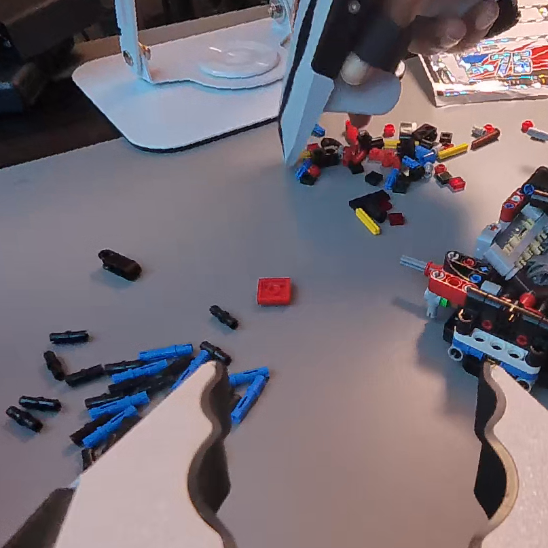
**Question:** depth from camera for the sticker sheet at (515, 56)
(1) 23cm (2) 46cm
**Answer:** (2)

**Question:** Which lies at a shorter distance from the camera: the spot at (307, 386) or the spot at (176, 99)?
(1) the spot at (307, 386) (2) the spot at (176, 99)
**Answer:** (1)

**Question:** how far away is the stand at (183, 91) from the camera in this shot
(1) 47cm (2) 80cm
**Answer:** (1)

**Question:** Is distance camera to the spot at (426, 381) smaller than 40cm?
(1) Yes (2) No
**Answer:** (1)

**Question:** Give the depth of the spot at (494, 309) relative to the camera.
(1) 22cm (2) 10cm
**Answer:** (1)

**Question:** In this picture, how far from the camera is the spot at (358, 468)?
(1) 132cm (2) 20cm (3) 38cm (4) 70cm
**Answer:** (2)

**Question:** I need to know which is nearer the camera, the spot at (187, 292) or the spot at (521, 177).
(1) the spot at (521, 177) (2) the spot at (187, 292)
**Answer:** (2)

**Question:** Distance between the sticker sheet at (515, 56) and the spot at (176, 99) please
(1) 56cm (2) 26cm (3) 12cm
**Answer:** (2)

